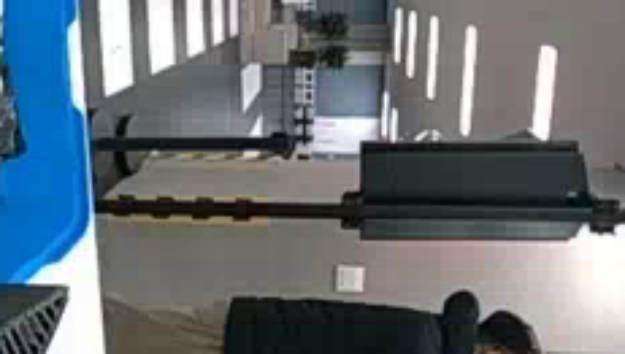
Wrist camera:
### Which one's nearer, the surface at (171, 174) or the surface at (566, 220)?
surface at (566, 220)

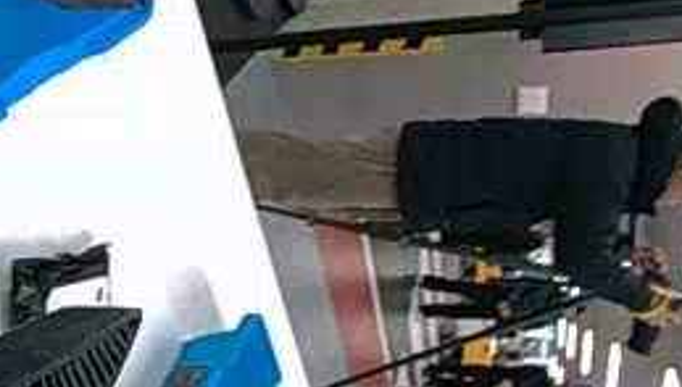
### Which one's nearer, the surface at (585, 222) or the surface at (93, 214)?
surface at (93, 214)

